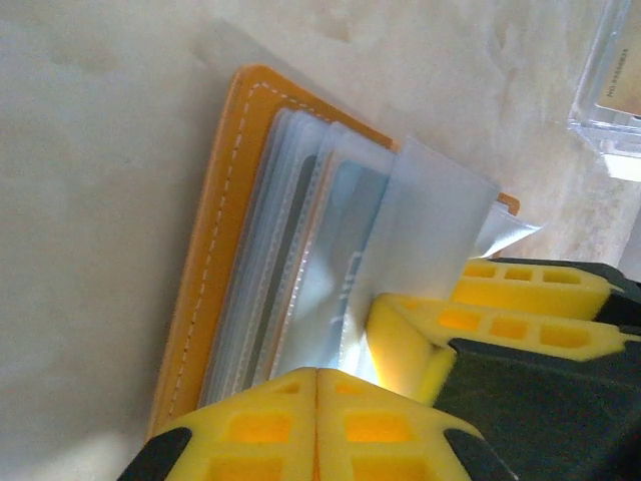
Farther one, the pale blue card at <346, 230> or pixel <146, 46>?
the pale blue card at <346, 230>
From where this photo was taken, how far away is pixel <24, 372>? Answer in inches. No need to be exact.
3 in
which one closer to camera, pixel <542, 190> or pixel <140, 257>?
pixel <140, 257>
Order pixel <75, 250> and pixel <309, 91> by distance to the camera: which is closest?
pixel <75, 250>
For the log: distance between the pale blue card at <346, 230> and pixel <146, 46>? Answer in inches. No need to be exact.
2 in
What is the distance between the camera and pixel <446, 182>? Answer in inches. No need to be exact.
4 in
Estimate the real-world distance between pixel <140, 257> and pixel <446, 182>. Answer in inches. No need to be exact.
3 in
